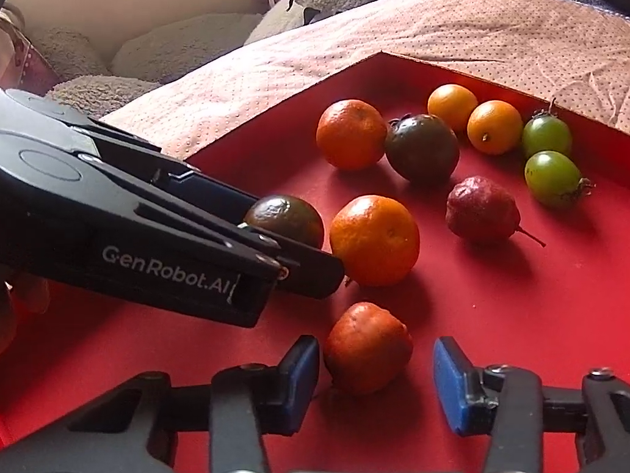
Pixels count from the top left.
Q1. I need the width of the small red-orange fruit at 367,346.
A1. Looks like 2.6 cm.

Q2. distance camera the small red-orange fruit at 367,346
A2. It's about 13.4 cm away.

